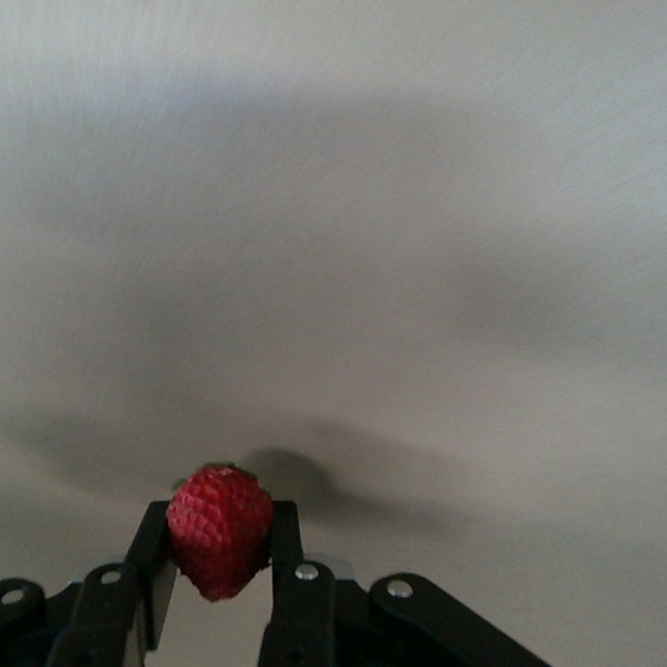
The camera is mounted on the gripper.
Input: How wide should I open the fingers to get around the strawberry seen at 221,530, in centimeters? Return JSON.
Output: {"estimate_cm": 3.0}
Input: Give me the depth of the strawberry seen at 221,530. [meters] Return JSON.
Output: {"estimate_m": 0.138}
